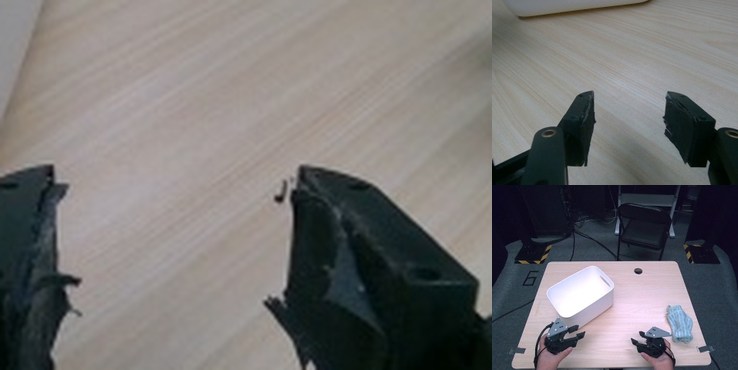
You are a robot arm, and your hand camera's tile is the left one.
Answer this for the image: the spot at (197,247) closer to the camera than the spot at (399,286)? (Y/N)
N

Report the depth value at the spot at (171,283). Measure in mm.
227 millimeters

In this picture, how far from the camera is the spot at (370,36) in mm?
336 millimeters

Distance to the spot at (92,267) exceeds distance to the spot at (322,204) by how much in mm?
119 millimeters

